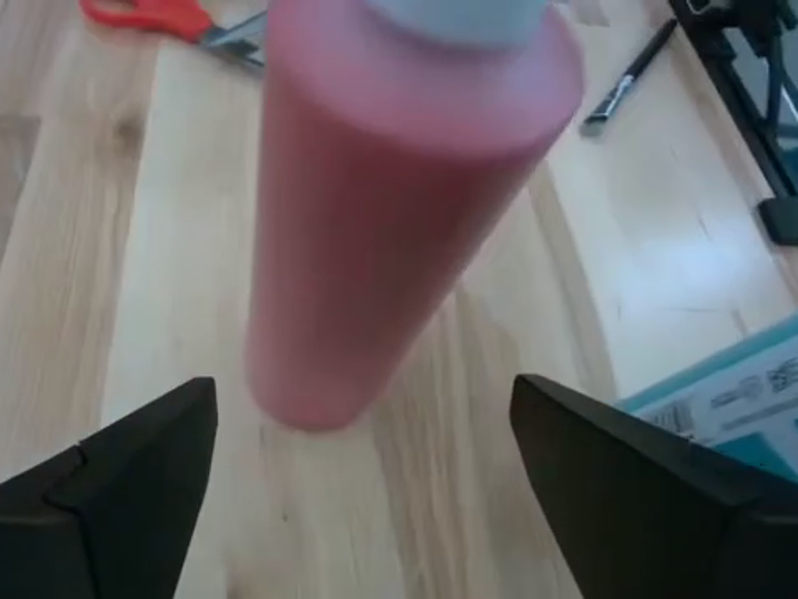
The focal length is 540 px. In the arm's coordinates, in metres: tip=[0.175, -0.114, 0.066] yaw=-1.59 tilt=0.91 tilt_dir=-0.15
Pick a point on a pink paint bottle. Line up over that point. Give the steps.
Pink paint bottle: pixel (426, 89)
Where the gripper would land: (315, 492)
Offset right in the image ≈ -0.005 m (measured in the arm's xy plane; from this camera angle, the point appears right of the landing spot)
Offset up in the image ≈ 0.021 m
Image right, in the arm's axes = (cos(yaw), sin(yaw)) = (cos(-1.59), sin(-1.59)) = (-0.019, -1.000)
Image up, in the arm's axes = (-sin(yaw), cos(yaw)) = (1.000, -0.019)
Move = offset right × image right + offset up × image up = -0.005 × (-0.019, -1.000) + 0.021 × (1.000, -0.019) = (0.021, 0.005) m
New position = tip + move = (0.175, -0.114) + (0.021, 0.005) = (0.196, -0.109) m
Distance to move = √(0.021² + 0.005²) = 0.022 m
Lined up to begin with (within 0.02 m)? 0.022 ≥ 0.02, so no
